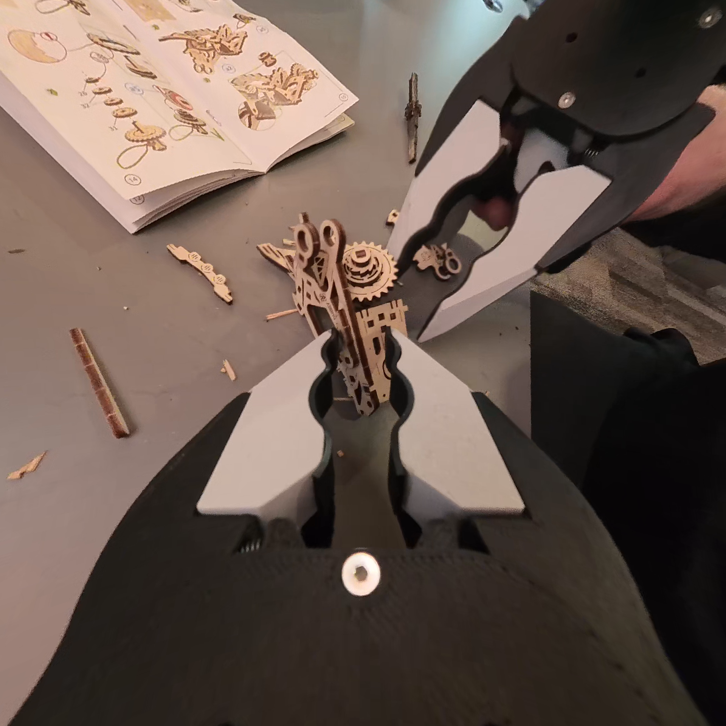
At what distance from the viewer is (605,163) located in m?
0.121

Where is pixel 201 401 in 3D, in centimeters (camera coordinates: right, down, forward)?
(-7.6, 1.8, 14.4)

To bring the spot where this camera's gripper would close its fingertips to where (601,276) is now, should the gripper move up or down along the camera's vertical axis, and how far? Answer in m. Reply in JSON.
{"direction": "up", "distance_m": 0.427}

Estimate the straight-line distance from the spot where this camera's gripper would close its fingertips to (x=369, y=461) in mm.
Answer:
69

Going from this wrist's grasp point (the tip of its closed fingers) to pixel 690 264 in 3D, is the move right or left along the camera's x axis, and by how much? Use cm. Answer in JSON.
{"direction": "right", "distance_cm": 193.5}

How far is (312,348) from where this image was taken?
0.115 meters

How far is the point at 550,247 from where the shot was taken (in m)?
0.131

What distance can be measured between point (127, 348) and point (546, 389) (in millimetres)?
262

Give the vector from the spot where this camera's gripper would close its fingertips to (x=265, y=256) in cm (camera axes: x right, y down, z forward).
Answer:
(-5.6, -4.5, 2.2)

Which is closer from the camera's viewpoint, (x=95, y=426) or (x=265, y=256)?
(x=95, y=426)

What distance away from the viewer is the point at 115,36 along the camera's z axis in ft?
0.582

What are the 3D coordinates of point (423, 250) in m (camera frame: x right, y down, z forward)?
(0.043, -0.080, 0.217)

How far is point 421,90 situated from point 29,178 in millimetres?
303

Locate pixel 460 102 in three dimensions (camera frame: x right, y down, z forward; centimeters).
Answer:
(4.5, -12.1, 14.2)

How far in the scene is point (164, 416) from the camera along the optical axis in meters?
0.137

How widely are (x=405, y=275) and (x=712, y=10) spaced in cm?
15.1

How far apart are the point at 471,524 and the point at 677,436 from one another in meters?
0.208

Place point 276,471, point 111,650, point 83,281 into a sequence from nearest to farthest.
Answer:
point 111,650 → point 276,471 → point 83,281

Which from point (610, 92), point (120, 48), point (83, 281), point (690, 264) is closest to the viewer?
point (610, 92)

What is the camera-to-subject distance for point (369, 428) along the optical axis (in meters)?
0.168

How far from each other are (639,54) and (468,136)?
61 millimetres

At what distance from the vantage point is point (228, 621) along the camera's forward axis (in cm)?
4.4

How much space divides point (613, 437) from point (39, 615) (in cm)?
31.6

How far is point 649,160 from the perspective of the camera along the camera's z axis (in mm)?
115

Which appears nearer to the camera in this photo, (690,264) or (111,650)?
(111,650)

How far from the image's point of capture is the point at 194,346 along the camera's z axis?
15.0 cm

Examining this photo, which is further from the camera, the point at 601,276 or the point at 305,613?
the point at 601,276
